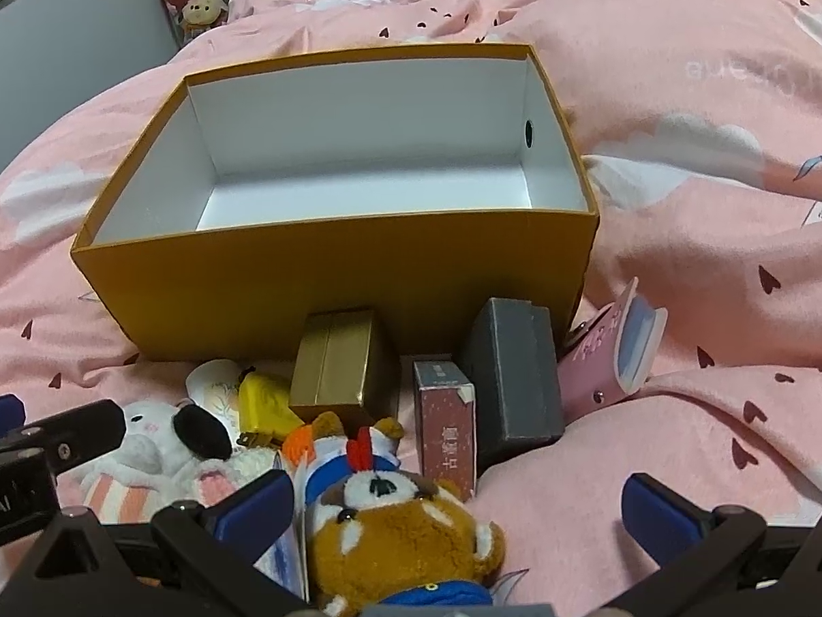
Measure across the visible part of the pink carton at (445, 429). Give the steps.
Real span ≈ 2.6 cm
Edge pixels: (416, 430), (475, 428)
Span in the image = √((475 − 416)² + (430 − 428)²) = 59 px
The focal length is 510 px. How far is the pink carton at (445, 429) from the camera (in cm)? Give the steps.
Depth = focal length × real span / span in the image = 510 × 2.6 / 59 = 22.5 cm
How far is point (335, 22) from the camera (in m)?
0.459
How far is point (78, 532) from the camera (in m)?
0.066
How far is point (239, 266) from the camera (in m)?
0.247
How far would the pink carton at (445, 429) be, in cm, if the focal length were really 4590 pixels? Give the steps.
Depth = focal length × real span / span in the image = 4590 × 2.6 / 59 = 202.3 cm
